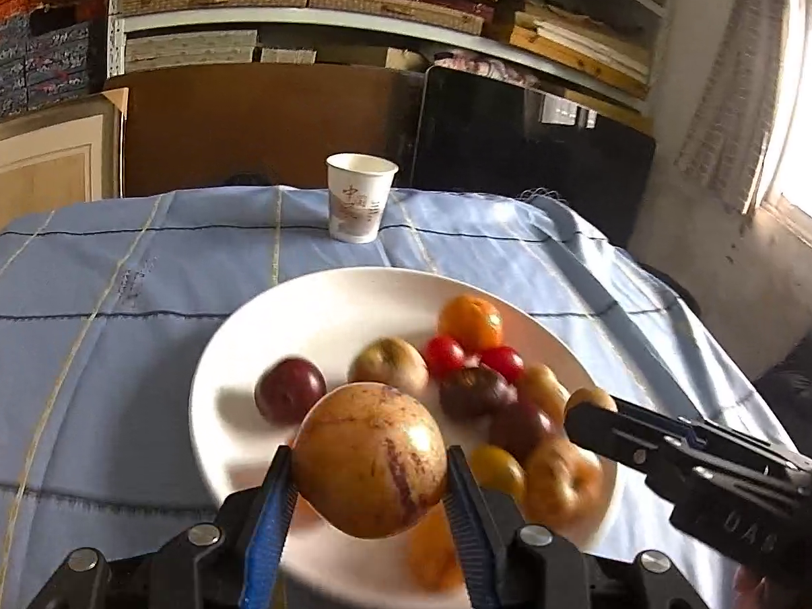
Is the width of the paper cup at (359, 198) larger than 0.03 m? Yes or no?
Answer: Yes
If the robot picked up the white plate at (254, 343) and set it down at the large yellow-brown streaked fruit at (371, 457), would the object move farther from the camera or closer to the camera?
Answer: Closer
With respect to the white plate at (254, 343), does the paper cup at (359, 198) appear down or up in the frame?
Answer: Up
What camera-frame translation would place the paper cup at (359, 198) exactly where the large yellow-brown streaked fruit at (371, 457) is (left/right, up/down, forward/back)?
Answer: 0.009 m right, 0.184 m down and 0.300 m back
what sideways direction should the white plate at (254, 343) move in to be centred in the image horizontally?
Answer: Right
